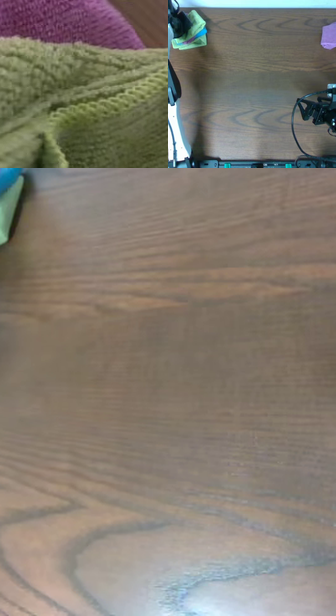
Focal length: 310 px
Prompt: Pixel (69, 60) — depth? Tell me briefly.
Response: Estimated at 10.4 cm.

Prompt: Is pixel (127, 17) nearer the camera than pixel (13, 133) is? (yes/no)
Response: No

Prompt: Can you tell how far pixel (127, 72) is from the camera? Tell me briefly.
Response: 11.3 cm, roughly.

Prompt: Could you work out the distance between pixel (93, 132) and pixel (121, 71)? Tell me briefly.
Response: Straight line: 2.6 cm.

